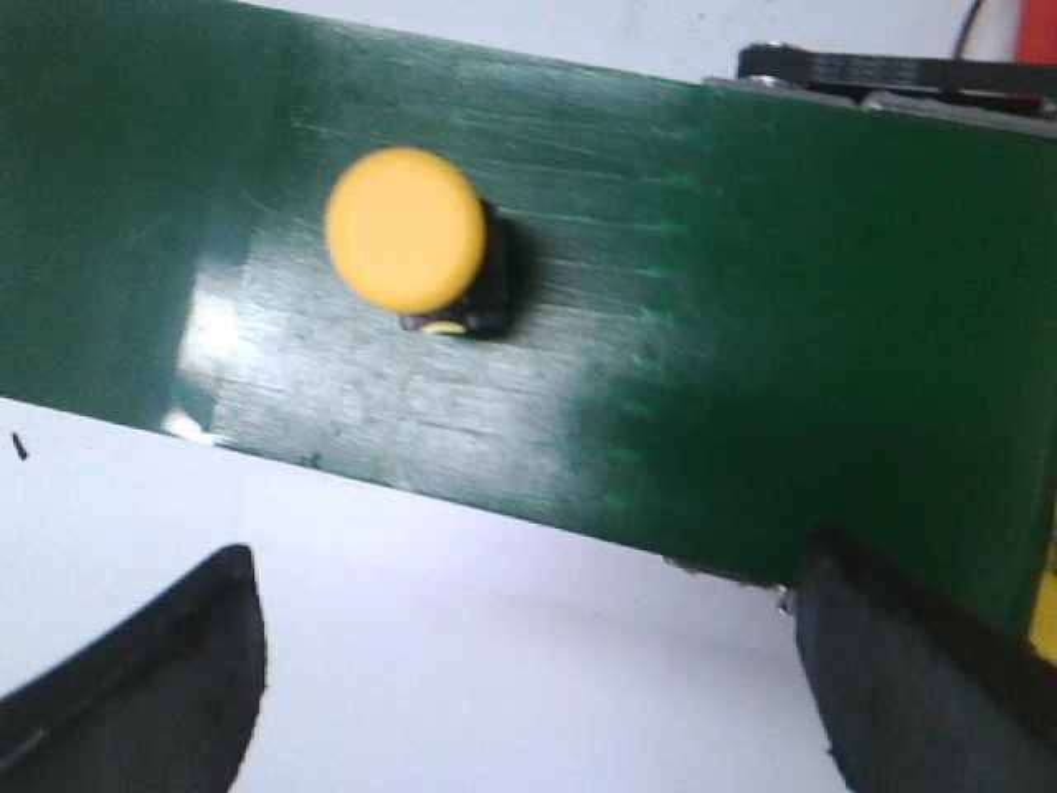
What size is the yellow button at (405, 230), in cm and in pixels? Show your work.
Actual size ≈ 3.8 cm
Opposite edges: (405, 147), (405, 313)
Apparent size = 313 - 147 = 166 px
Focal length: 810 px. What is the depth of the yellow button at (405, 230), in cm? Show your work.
Distance from the camera = focal length × actual size / apparent size = 810 × 3.8 / 166 = 18.5 cm
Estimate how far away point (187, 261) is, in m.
0.277
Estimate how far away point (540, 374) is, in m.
0.265
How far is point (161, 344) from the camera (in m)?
0.278
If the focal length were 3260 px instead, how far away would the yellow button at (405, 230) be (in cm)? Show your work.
Distance from the camera = focal length × actual size / apparent size = 3260 × 3.8 / 166 = 74.6 cm
